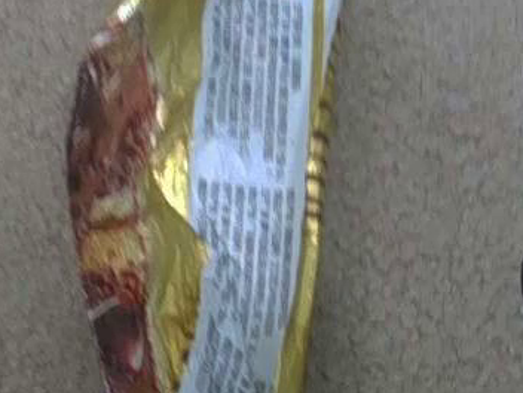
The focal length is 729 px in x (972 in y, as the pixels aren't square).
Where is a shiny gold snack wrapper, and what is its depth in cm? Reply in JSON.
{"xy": [202, 240], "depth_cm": 19.0}
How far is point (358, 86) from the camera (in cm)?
21.6
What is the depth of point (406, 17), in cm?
22.0
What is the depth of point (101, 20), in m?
0.235
